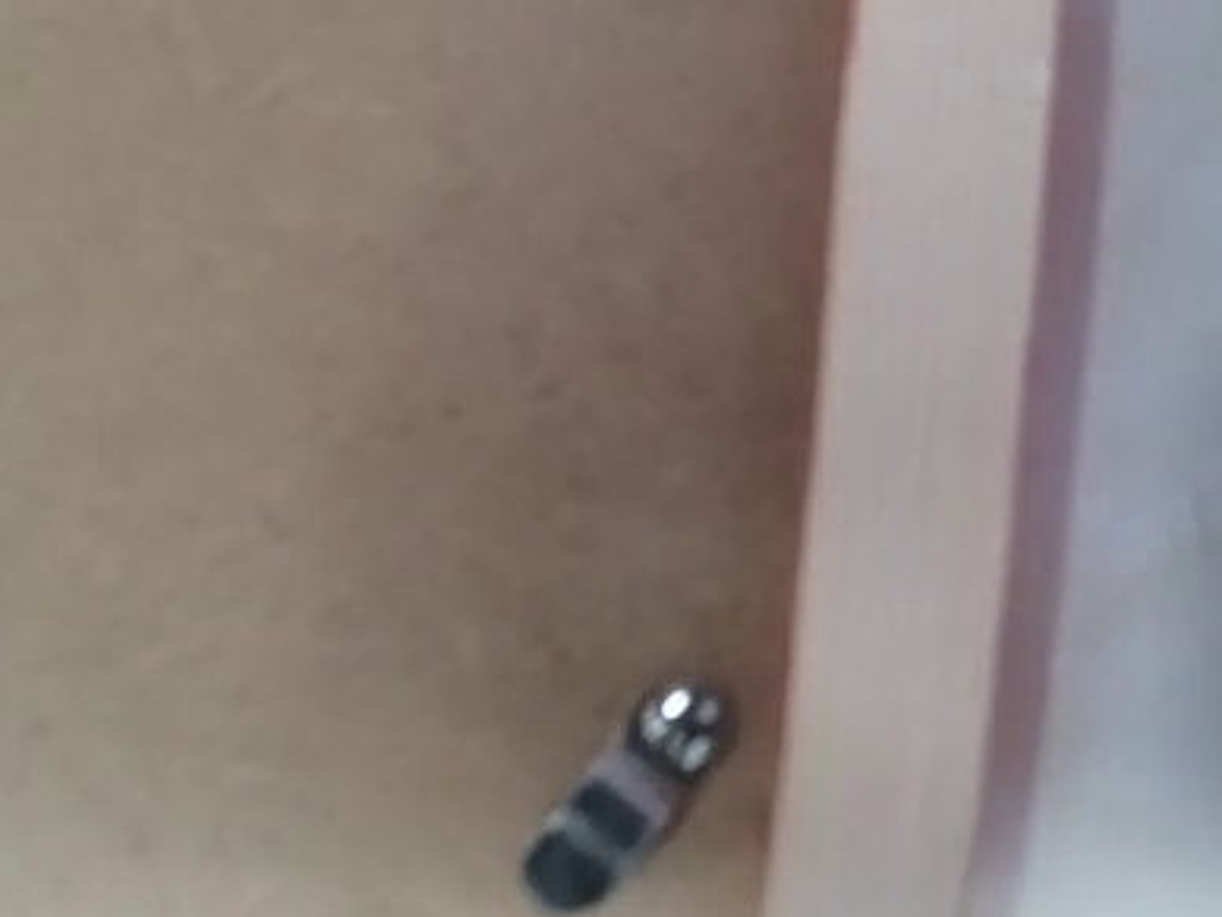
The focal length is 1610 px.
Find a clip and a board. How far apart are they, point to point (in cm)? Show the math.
Clip: at (631, 795), depth ≈ 12.5 cm
Board: at (237, 146), depth ≈ 13.6 cm
Gap in the image plane ≈ 6.3 cm
Depth gap = 13.6 - 12.5 = 1.1 cm
Distance = √(gap in the image plane² + depth gap²) = √(6.3² + 1.1²) = 6.4 cm
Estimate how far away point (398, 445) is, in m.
0.134
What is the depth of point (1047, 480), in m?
0.133
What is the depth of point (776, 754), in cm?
13.0
